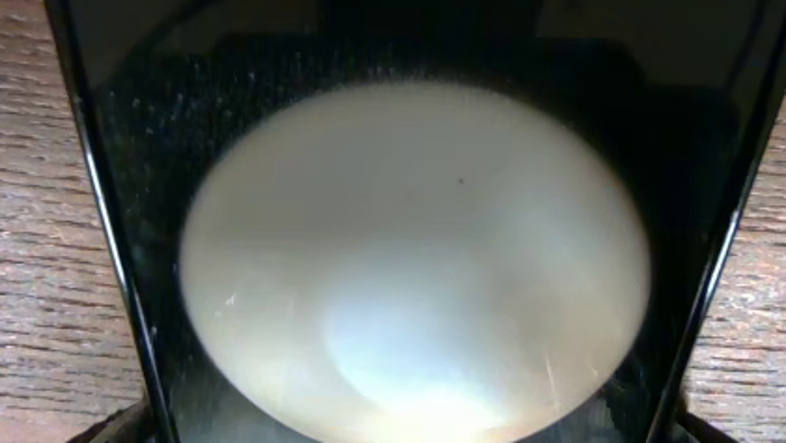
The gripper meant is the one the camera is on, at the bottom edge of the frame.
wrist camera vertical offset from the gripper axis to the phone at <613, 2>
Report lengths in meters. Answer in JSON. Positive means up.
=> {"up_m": 0.066}
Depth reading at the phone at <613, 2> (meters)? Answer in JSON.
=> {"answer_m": 0.059}
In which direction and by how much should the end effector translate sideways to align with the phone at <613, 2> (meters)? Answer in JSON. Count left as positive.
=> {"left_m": -0.020}
